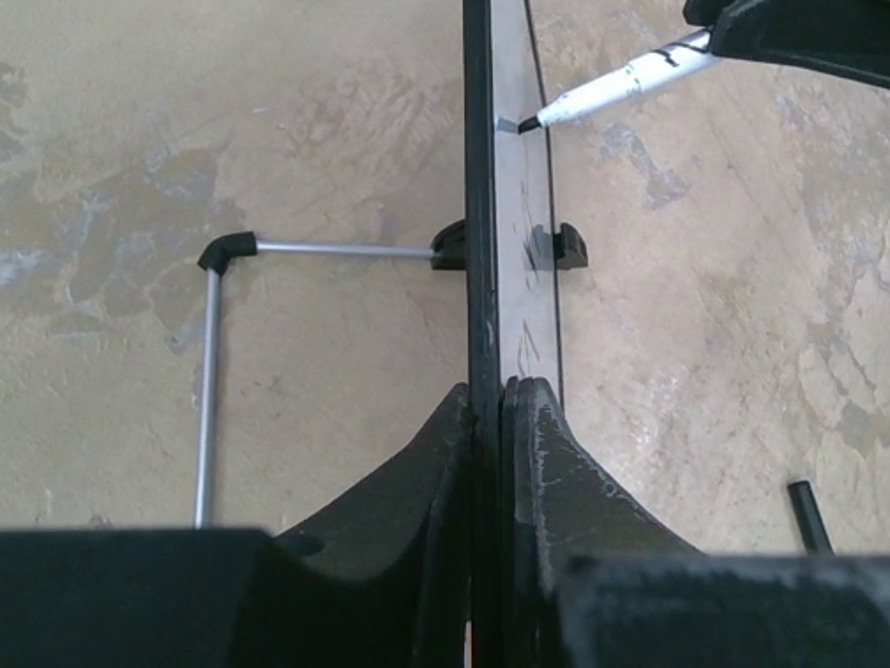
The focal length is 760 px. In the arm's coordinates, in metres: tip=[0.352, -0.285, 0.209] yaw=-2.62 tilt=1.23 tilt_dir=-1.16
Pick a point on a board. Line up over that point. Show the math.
Board: at (481, 105)
Going straight down, the gripper lands at: (383, 481)
Error right in the image ≈ -0.012 m, after correcting for the viewing angle (in raw pixels, the point is right of the landing spot)
Error up in the image ≈ 0.049 m
Image right, in the arm's axes = (cos(yaw), sin(yaw)) = (cos(-2.62), sin(-2.62)) = (-0.867, -0.498)
Image up, in the arm's axes = (-sin(yaw), cos(yaw)) = (0.498, -0.867)
Move = error right × image right + error up × image up = -0.012 × (-0.867, -0.498) + 0.049 × (0.498, -0.867) = (0.035, -0.037) m
New position = tip + move = (0.352, -0.285) + (0.035, -0.037) = (0.387, -0.322) m
Length of the move = √(0.035² + (-0.037)²) = 0.051 m
Lined up already (within 0.02 m)? 0.051 ≥ 0.02, so no
